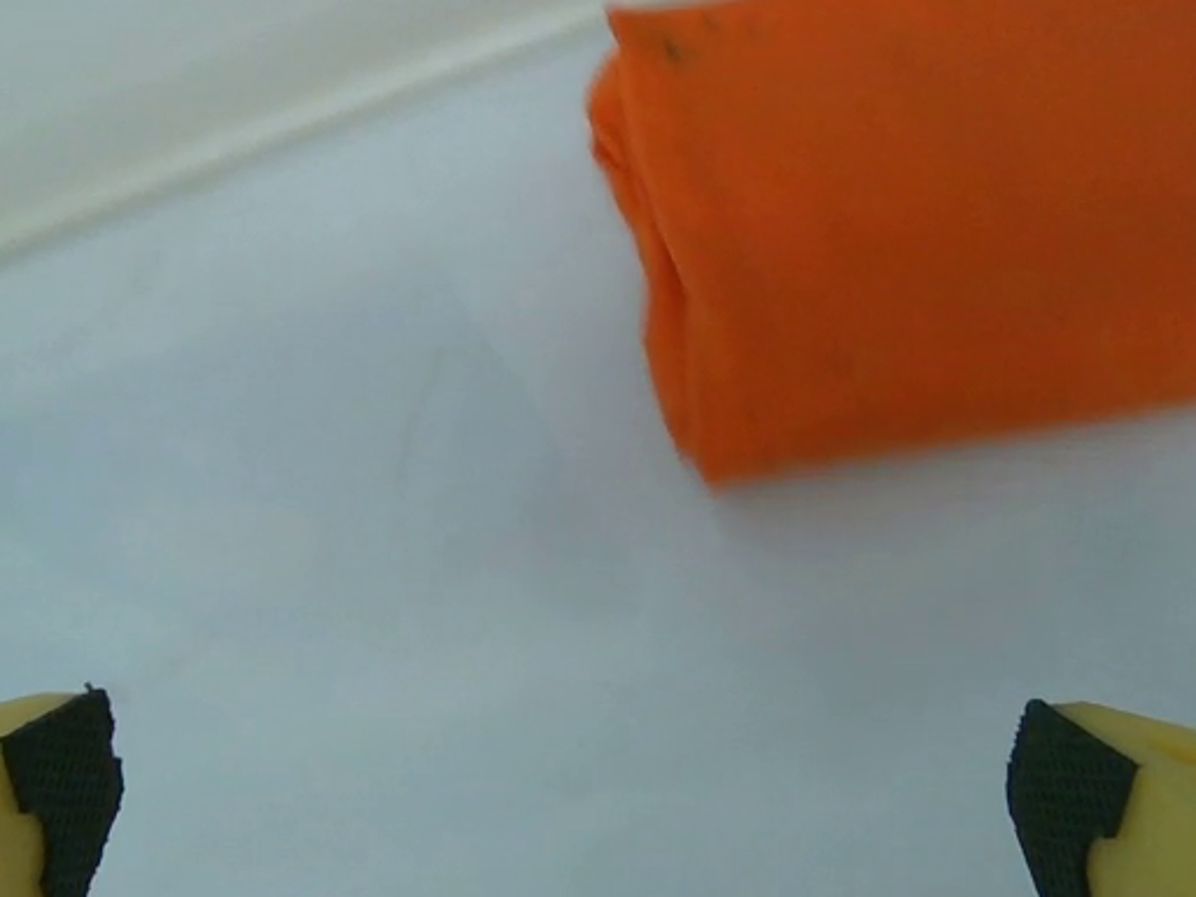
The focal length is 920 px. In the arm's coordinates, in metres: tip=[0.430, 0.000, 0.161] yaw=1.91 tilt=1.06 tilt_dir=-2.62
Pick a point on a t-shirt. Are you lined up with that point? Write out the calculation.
T-shirt: pixel (975, 210)
Spot straight below the gripper: (745, 890)
Error right in the picture ≈ 0.085 m
Error up in the picture ≈ 0.168 m
Picture right, in the arm's axes = (cos(yaw), sin(yaw)) = (cos(1.91), sin(1.91)) = (-0.333, 0.943)
Picture up, in the arm's axes = (-sin(yaw), cos(yaw)) = (-0.943, -0.333)
Move = error right × picture right + error up × picture up = 0.085 × (-0.333, 0.943) + 0.168 × (-0.943, -0.333) = (-0.187, 0.024) m
New position = tip + move = (0.430, 0.000) + (-0.187, 0.024) = (0.243, 0.024) m
Distance to move = √((-0.187)² + 0.024²) = 0.189 m
Lined up (within 0.02 m)? 0.189 ≥ 0.02, so no
